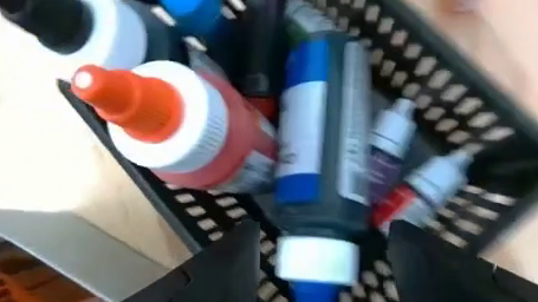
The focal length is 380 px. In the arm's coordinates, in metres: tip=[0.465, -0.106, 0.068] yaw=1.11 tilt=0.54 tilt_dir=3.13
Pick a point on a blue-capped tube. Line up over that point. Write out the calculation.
Blue-capped tube: at (312, 182)
Spot straight below the gripper: (334, 237)
Offset right in the picture: about -0.007 m
Offset up in the picture: about 0.018 m
Picture right, in the arm's axes = (cos(yaw), sin(yaw)) = (cos(1.11), sin(1.11)) = (0.445, 0.896)
Picture up, in the arm's axes = (-sin(yaw), cos(yaw)) = (-0.896, 0.445)
Move = offset right * picture right + offset up * picture up = -0.007 * (0.445, 0.896) + 0.018 * (-0.896, 0.445) = (-0.019, 0.002) m
New position = tip + move = (0.465, -0.106) + (-0.019, 0.002) = (0.446, -0.104) m
Length of the move = sqrt((-0.019)^2 + 0.002^2) = 0.019 m
Lined up before moving (within 0.02 m)? 0.019 < 0.02, so yes
